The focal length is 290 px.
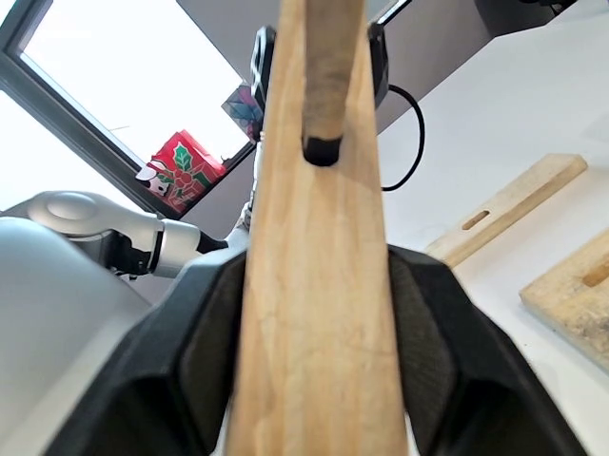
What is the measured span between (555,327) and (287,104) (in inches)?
9.10

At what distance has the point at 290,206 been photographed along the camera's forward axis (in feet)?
0.288

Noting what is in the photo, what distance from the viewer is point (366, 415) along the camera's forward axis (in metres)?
0.067

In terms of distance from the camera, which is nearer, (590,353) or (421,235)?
(590,353)

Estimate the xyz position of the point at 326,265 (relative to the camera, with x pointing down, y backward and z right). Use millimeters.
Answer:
(6, -81, 5)

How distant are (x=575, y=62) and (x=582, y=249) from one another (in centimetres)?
41.2

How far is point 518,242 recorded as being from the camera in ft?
0.922

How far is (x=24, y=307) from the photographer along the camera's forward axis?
0.664ft

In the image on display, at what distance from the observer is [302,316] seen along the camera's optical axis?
0.245ft

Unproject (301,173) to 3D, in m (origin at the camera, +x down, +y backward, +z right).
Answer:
(-0.022, -0.092, -0.002)

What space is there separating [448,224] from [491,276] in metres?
0.111

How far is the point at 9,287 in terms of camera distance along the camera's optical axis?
7.95 inches

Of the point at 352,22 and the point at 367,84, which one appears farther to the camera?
the point at 367,84

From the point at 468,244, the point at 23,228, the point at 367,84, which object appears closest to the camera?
the point at 367,84

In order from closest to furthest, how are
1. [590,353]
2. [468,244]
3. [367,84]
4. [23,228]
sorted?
[367,84] → [590,353] → [23,228] → [468,244]

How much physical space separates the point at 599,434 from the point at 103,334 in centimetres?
33.6

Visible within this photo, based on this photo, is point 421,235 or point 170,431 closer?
point 170,431

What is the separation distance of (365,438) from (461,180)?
433mm

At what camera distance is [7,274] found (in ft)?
0.674

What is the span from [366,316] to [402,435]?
0.089 ft

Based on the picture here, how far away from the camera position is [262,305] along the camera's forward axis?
75 mm

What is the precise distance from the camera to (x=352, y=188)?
0.090 metres

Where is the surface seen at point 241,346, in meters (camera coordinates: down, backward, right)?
(0.026, -0.072, -0.017)
